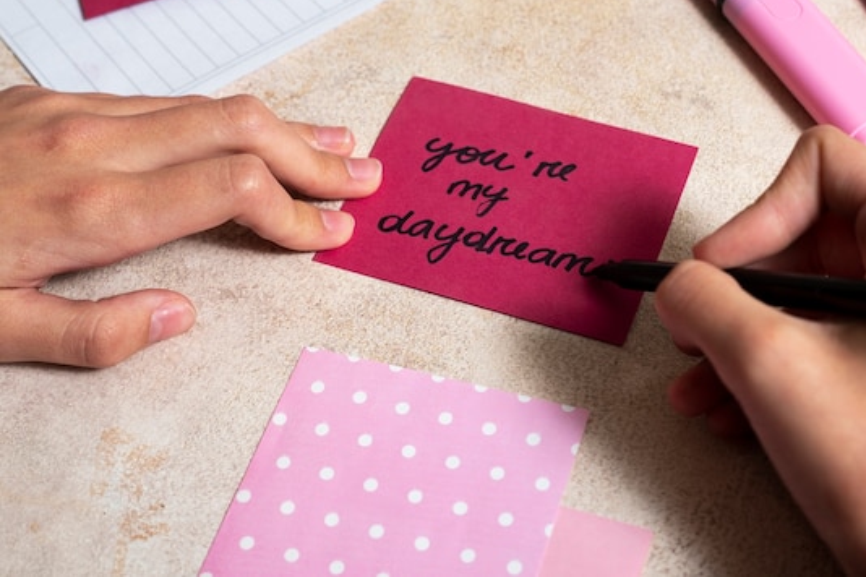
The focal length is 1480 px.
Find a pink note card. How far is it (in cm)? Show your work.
Pixel: (513, 208)
Endpoints: (347, 201), (668, 224)
Size in pixels = sqrt((668 - 347)^2 + (224 - 201)^2) = 322 px
Actual size: about 8.8 cm
Depth = focal length * actual size / size in pixels = 1480 * 8.8 / 322 = 40.4 cm
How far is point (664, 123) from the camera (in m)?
0.420
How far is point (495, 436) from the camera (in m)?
0.370
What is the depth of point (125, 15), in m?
0.446
